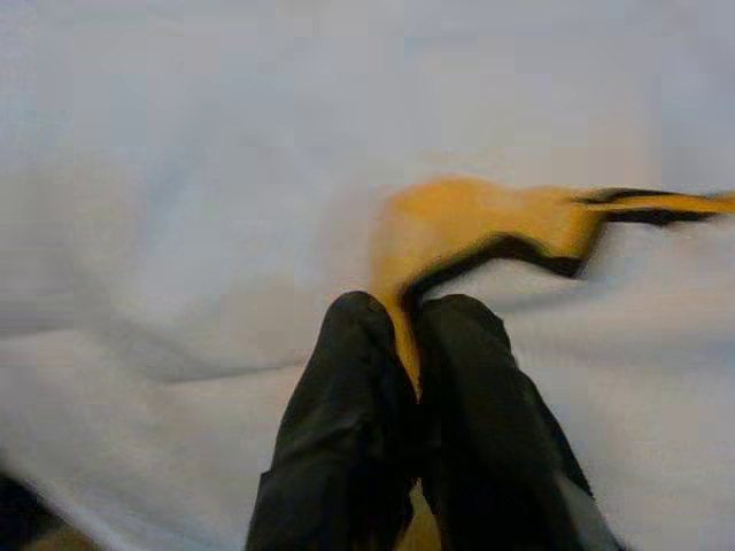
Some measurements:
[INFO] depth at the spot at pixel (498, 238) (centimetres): 12
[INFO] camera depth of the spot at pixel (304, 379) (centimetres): 7
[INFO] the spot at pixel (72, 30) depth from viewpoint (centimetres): 14
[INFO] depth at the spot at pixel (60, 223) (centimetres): 13
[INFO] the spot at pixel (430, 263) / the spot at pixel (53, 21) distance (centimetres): 13
